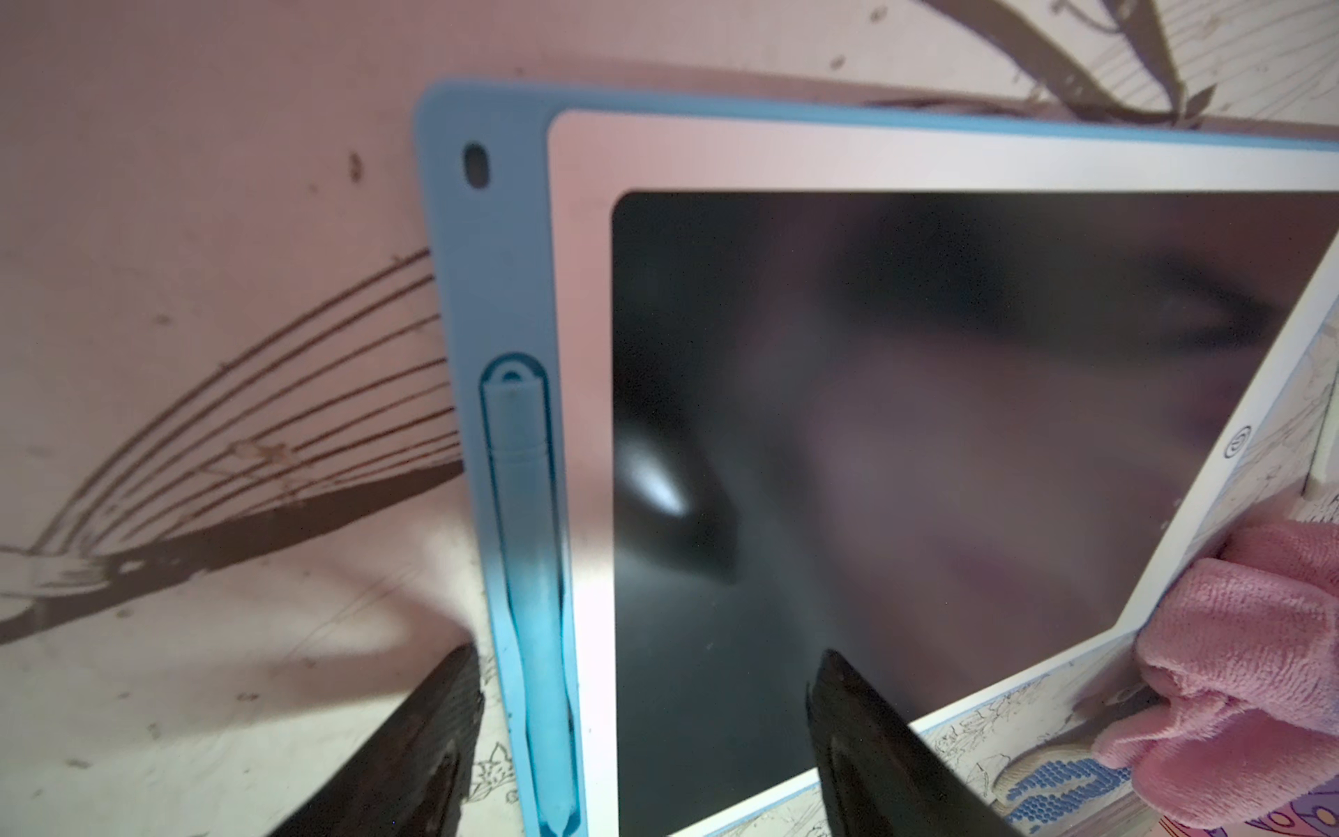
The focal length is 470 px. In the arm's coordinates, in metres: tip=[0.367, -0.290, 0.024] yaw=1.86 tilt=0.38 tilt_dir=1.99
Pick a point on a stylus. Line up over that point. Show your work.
Stylus: pixel (513, 385)
Spot straight below the gripper: (638, 653)
Offset right in the image ≈ -0.019 m
Offset up in the image ≈ 0.060 m
Image right, in the arm's axes = (cos(yaw), sin(yaw)) = (cos(1.86), sin(1.86)) = (-0.285, 0.958)
Image up, in the arm's axes = (-sin(yaw), cos(yaw)) = (-0.958, -0.285)
Move = offset right · image right + offset up · image up = -0.019 · (-0.285, 0.958) + 0.060 · (-0.958, -0.285) = (-0.052, -0.035) m
Goal = tip + move = (0.367, -0.290) + (-0.052, -0.035) = (0.315, -0.325) m
Length of the move = √((-0.052)² + (-0.035)²) = 0.063 m
Lined up already (within 0.02 m)? 0.063 ≥ 0.02, so no
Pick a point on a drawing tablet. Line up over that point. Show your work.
Drawing tablet: pixel (872, 370)
Spot straight below the gripper: (638, 653)
Offset right in the image ≈ 0.048 m
Offset up in the image ≈ 0.055 m
Image right, in the arm's axes = (cos(yaw), sin(yaw)) = (cos(1.86), sin(1.86)) = (-0.285, 0.958)
Image up, in the arm's axes = (-sin(yaw), cos(yaw)) = (-0.958, -0.285)
Move = offset right · image right + offset up · image up = 0.048 · (-0.285, 0.958) + 0.055 · (-0.958, -0.285) = (-0.066, 0.030) m
Goal = tip + move = (0.367, -0.290) + (-0.066, 0.030) = (0.301, -0.260) m
Length of the move = √((-0.066)² + 0.030²) = 0.072 m
Lined up already (within 0.02 m)? 0.072 ≥ 0.02, so no
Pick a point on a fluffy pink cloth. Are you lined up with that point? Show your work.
Fluffy pink cloth: pixel (1197, 748)
Spot straight below the gripper: (638, 653)
Offset right in the image ≈ 0.276 m
Offset up in the image ≈ -0.148 m
Image right, in the arm's axes = (cos(yaw), sin(yaw)) = (cos(1.86), sin(1.86)) = (-0.285, 0.958)
Image up, in the arm's axes = (-sin(yaw), cos(yaw)) = (-0.958, -0.285)
Move = offset right · image right + offset up · image up = 0.276 · (-0.285, 0.958) + (-0.148) · (-0.958, -0.285) = (0.063, 0.307) m
Goal = tip + move = (0.367, -0.290) + (0.063, 0.307) = (0.430, 0.017) m
Length of the move = √(0.063² + 0.307²) = 0.313 m
Lined up (within 0.02 m)? 0.313 ≥ 0.02, so no
